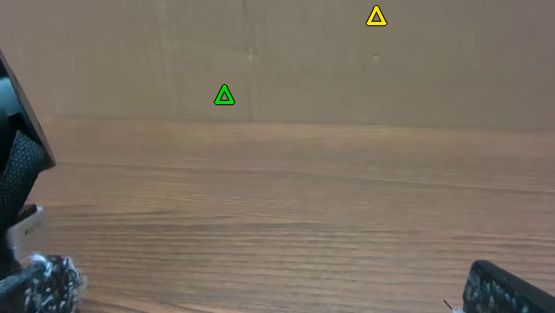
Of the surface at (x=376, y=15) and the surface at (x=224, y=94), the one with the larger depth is the surface at (x=224, y=94).
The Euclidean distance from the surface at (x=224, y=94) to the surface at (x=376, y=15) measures 26cm.
